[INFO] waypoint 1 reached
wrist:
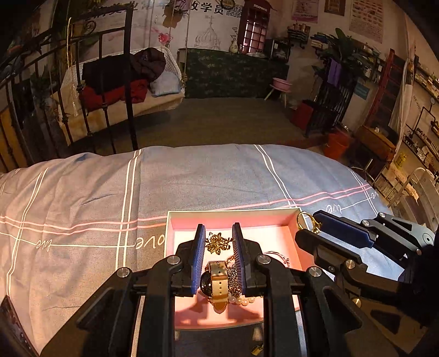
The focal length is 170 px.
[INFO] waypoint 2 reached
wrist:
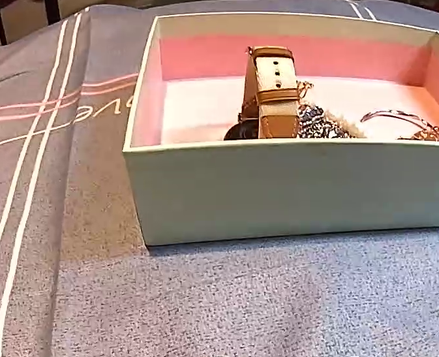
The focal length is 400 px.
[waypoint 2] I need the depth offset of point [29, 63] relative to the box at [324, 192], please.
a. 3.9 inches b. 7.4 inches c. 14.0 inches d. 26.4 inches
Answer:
b.
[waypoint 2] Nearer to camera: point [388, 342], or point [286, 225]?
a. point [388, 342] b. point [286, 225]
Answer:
a.
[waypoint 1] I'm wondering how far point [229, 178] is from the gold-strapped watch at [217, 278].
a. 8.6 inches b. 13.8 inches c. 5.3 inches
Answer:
a.
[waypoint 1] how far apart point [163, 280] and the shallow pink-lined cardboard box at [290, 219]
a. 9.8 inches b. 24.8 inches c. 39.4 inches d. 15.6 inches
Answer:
a.
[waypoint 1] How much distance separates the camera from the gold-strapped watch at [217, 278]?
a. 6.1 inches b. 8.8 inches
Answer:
a.
